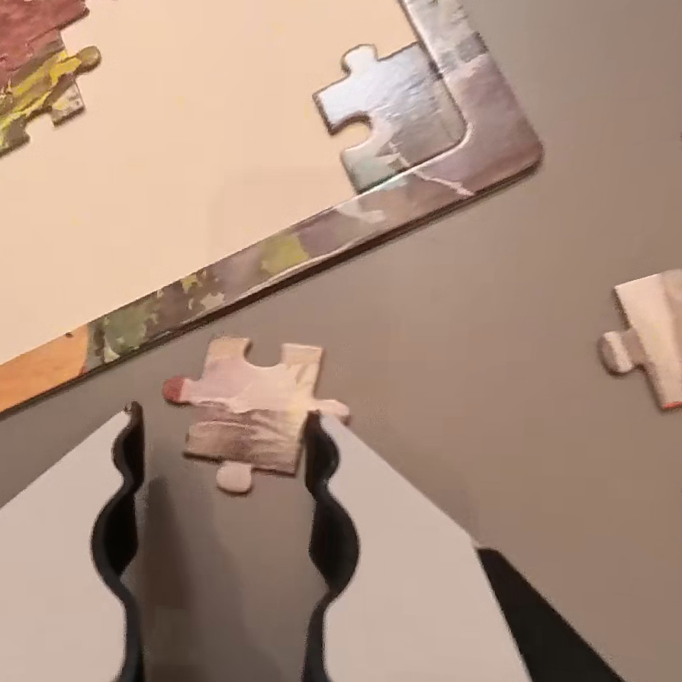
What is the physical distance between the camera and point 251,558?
0.145m

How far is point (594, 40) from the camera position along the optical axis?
7.46 inches

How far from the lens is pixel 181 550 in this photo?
0.147 meters

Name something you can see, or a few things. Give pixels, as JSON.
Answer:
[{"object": "table", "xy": [487, 529]}]

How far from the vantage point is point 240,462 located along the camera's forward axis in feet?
0.508

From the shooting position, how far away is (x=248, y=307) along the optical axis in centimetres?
17.1

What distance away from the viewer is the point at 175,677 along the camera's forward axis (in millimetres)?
135

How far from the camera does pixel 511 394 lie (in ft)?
0.515
